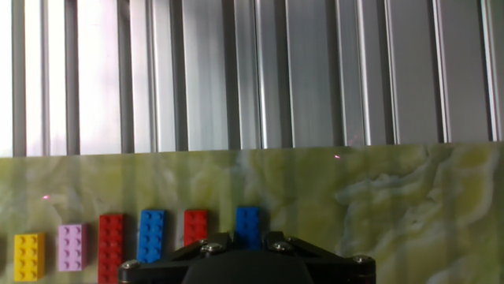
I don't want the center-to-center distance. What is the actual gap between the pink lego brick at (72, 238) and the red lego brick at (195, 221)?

0.069 m

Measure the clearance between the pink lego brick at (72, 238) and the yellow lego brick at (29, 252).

0.012 m

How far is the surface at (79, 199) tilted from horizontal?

0°

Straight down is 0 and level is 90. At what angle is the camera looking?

4°

